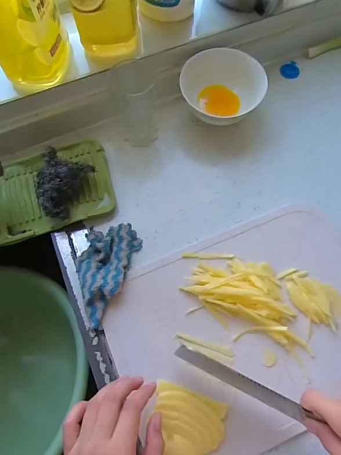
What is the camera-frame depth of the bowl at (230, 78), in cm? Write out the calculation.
Opposite edges: (179, 85), (268, 85)
Physical size across the line of sight ~ 13.7 cm
Size in pixels = 268 - 179 = 89 px
Focal length ~ 330 px
Depth = focal length * physical size / size in pixels = 330 * 13.7 / 89 = 50.8 cm
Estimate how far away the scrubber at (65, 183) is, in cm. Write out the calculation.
Opposite edges: (71, 160), (46, 216)
Physical size across the line of sight ~ 8.5 cm
Size in pixels = sqrt((71 - 46)**2 + (216 - 160)**2) = 61 px
Depth = focal length * physical size / size in pixels = 330 * 8.5 / 61 = 46.0 cm
